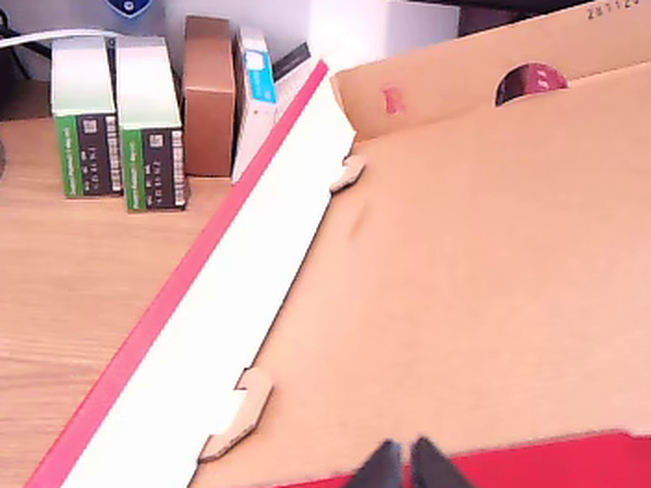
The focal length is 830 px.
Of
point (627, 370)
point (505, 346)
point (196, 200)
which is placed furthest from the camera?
point (196, 200)

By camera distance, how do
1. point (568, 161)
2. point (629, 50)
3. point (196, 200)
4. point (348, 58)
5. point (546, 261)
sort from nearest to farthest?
point (546, 261) < point (568, 161) < point (629, 50) < point (196, 200) < point (348, 58)

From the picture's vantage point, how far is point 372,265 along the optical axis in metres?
0.34

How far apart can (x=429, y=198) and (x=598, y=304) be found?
132 mm

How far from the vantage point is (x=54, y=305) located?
15.21 inches

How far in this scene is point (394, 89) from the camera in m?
0.48

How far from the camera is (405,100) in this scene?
47.5 centimetres

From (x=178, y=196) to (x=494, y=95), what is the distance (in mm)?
182

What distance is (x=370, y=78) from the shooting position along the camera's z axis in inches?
18.88

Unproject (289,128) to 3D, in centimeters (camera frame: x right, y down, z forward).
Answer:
(-1.7, -5.6, 40.9)

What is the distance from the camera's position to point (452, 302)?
0.967ft

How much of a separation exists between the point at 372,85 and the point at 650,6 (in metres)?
0.15

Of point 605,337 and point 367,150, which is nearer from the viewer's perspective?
point 605,337

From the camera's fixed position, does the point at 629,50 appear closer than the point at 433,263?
No

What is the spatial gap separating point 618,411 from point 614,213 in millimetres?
109

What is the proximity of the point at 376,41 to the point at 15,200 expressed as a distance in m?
0.27

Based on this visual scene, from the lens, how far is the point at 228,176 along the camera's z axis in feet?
1.67

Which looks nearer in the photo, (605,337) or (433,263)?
(605,337)

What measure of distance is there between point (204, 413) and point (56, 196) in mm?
254

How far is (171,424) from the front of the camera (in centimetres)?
24.4

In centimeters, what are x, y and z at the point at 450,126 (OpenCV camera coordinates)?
(6.8, -6.4, 45.2)

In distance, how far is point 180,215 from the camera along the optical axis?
465 mm

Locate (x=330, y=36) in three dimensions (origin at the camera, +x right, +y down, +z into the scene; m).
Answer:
(0.004, -0.146, 0.598)
